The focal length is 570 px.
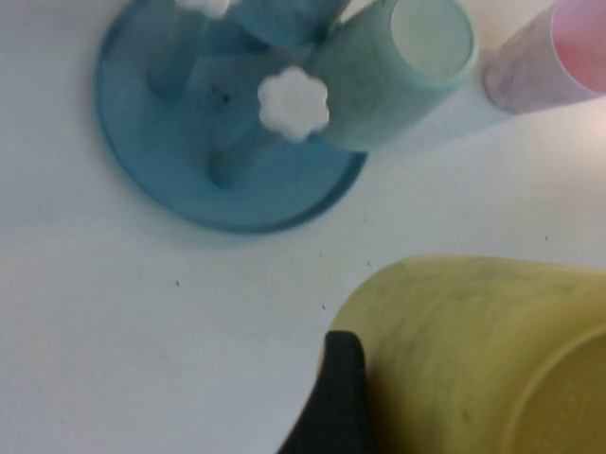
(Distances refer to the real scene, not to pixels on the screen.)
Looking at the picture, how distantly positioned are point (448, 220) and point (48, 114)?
30.3 cm

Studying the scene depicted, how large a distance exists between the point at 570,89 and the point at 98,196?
1.090ft

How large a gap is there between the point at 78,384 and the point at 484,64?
39.7 centimetres

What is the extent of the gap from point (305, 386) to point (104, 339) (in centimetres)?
13.9

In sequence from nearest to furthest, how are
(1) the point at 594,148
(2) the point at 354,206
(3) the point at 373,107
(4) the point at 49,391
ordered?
(3) the point at 373,107
(4) the point at 49,391
(2) the point at 354,206
(1) the point at 594,148

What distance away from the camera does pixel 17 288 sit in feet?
1.136

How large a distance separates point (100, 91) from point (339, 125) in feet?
0.527

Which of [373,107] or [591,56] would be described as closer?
[373,107]

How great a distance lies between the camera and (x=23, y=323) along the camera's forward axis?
1.134 feet

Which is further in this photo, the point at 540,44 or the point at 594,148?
the point at 594,148

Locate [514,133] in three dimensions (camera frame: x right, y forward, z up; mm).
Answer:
(184, 495, 90)

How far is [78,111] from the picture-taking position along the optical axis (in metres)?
0.368

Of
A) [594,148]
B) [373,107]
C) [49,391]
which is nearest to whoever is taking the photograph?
[373,107]

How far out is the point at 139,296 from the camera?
370 millimetres

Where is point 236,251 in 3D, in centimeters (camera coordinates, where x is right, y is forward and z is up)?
(-4.4, 39.6, -0.8)

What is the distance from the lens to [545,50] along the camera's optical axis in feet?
1.341

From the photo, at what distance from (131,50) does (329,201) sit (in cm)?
16.8

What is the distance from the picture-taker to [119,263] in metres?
0.368

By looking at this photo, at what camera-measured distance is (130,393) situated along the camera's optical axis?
14.27 inches

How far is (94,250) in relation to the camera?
36.3cm

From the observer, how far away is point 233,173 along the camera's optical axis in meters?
0.382

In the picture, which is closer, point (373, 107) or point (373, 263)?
point (373, 107)

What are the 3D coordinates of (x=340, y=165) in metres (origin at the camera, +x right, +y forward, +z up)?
(0.031, 0.429, 0.056)
